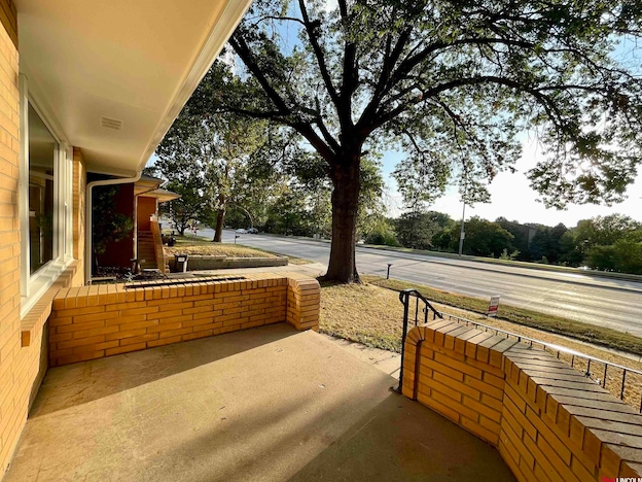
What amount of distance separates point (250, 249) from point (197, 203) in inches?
280

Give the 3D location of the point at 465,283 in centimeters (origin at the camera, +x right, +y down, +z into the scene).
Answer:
(649, 193, 1341)

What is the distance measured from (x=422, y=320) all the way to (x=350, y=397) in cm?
456

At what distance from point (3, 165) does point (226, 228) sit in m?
69.5

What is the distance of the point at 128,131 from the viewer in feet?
12.5

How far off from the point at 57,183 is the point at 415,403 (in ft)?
16.7

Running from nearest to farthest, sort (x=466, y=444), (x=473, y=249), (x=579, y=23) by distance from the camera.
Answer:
(x=466, y=444)
(x=579, y=23)
(x=473, y=249)

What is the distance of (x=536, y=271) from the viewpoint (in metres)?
19.8

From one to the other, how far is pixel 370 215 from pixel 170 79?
37.9ft

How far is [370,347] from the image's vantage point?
4.50m

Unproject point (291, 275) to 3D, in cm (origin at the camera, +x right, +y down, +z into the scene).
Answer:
(-42, 49, 420)

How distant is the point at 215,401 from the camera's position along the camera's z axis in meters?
2.31

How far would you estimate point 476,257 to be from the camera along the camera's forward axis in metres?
25.8

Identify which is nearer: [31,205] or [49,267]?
[31,205]

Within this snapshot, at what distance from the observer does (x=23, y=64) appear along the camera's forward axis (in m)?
2.18

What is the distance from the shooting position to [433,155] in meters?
10.5

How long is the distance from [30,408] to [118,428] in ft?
2.27

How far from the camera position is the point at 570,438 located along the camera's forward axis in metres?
1.34

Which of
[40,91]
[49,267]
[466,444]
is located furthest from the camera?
[49,267]

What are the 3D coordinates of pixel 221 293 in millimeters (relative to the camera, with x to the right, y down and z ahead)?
(-1182, 619, 3514)

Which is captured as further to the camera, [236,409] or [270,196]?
[270,196]

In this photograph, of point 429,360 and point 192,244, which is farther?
point 192,244

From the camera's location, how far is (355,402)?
242 centimetres
